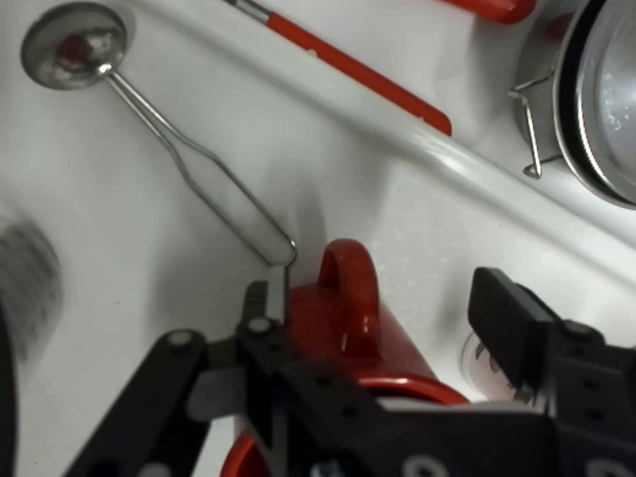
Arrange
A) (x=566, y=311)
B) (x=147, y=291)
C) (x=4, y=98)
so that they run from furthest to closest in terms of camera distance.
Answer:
(x=566, y=311) > (x=147, y=291) > (x=4, y=98)

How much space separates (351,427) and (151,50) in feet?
0.494

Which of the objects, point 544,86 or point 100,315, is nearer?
point 544,86

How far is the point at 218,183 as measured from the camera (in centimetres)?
19.5

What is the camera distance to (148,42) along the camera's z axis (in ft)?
0.566

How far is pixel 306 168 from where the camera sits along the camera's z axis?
197 millimetres

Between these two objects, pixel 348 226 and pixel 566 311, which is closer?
pixel 348 226

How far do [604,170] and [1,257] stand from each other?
20.9 centimetres

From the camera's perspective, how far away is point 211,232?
0.201 metres

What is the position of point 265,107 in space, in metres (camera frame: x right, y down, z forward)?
(-0.020, -0.050, 0.186)

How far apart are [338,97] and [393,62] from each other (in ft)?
0.126

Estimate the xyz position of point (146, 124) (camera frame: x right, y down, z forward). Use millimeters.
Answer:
(-66, -44, 183)

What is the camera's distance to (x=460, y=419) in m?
0.097

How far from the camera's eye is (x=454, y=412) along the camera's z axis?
0.323 feet

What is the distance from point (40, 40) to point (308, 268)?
0.130 metres

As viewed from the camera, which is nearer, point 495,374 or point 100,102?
point 100,102

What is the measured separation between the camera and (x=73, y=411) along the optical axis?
0.219 m

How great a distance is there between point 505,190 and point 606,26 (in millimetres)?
60

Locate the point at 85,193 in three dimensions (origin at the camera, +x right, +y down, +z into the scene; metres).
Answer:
(-0.093, -0.018, 0.189)

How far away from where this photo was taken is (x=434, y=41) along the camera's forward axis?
19.0cm

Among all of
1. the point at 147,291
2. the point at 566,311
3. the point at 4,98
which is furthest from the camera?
the point at 566,311

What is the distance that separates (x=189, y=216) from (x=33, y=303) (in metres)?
0.065

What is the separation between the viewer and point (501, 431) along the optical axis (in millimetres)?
94
